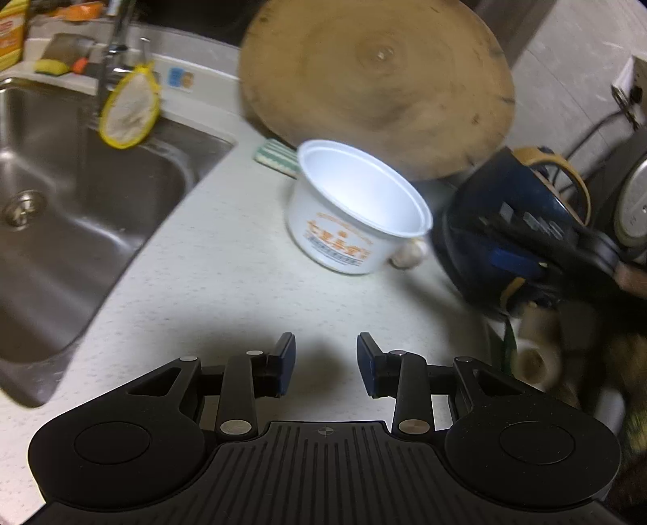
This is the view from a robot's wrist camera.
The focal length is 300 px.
please estimate depth for the white cup @ (335, 214)
Measure in mm. A rough figure will do. Write numbers in words. -> two hundred forty-two millimetres
Does the white cup @ (335, 214) have a width larger than 51 millimetres? Answer yes or no. -> yes
